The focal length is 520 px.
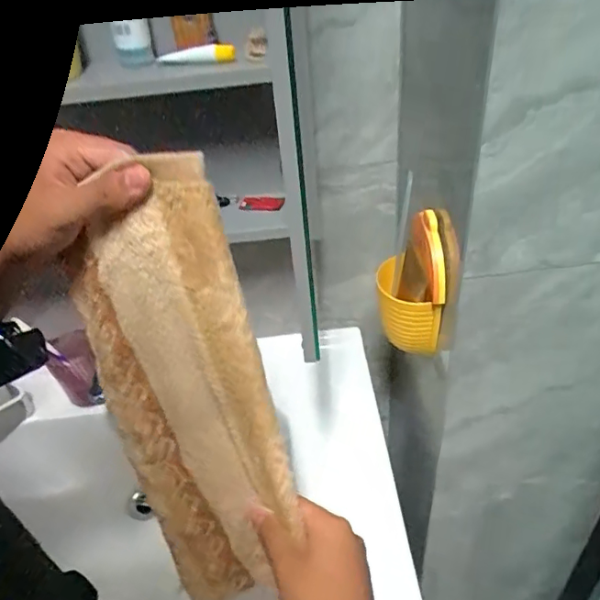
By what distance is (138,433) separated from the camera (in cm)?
41.1

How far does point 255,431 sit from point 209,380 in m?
0.050

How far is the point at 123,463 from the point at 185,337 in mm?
656

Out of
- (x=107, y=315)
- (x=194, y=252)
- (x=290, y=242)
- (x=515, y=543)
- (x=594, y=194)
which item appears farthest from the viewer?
(x=515, y=543)

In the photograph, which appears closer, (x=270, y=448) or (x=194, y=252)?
(x=194, y=252)

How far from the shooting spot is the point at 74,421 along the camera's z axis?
3.012 ft

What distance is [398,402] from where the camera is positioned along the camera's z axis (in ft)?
2.727

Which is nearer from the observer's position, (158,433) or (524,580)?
(158,433)

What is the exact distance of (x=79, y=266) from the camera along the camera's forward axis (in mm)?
373

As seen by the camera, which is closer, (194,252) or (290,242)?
(194,252)

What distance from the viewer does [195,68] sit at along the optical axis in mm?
607

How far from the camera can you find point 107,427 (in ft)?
3.024

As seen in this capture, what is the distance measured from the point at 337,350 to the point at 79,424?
47.4 cm

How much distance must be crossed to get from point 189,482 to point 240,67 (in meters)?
0.443

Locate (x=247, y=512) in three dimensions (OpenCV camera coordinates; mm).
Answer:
(-43, 172, 424)

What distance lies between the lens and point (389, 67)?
0.670 m

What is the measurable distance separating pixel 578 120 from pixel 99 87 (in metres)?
0.612

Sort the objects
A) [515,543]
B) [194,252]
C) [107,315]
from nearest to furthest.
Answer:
1. [194,252]
2. [107,315]
3. [515,543]

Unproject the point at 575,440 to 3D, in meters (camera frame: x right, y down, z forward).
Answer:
(0.386, 0.197, 0.731)

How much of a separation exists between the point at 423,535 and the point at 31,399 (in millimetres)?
696

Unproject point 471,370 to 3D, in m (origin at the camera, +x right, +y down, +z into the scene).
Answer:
(0.218, 0.089, 0.666)

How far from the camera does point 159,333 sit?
371 millimetres

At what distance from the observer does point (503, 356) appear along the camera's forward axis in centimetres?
64.3
